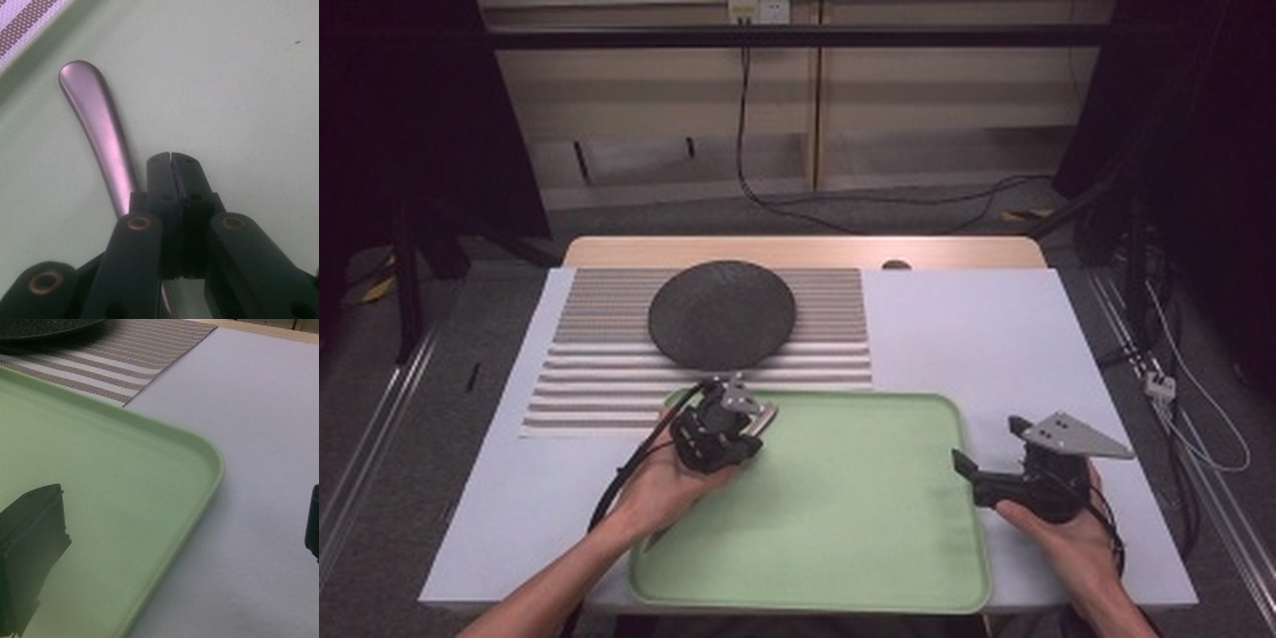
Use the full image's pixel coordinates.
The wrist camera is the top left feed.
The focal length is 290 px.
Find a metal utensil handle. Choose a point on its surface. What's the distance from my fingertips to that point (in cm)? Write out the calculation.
Where the fingertips would meet: pixel (167, 179), depth ≈ 11.4 cm
Metal utensil handle: pixel (100, 125), depth ≈ 12.1 cm
Ahead = object depth - fingertip depth = 12.1 - 11.4 = 0.7 cm
Right of the fingertips ≈ -2.7 cm
Down from the fingertips ≈ -2.2 cm
Total distance = sqrt(ahead^2 + right^2 + down^2) = sqrt(0.7^2 + (-2.7)^2 + (-2.2)^2) = 3.6 cm
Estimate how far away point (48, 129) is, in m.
0.123
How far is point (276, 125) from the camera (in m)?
0.122
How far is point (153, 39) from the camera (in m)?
0.135
